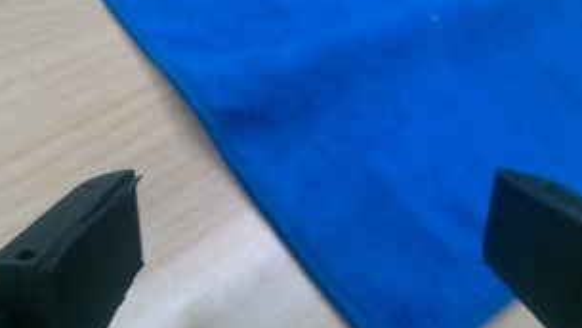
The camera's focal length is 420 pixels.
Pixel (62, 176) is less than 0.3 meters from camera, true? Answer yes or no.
yes

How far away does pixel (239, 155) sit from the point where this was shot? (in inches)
The depth is 6.5 inches.

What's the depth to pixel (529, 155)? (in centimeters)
I'd estimate 18.0 centimeters.

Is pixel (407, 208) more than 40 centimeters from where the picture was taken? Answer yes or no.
no

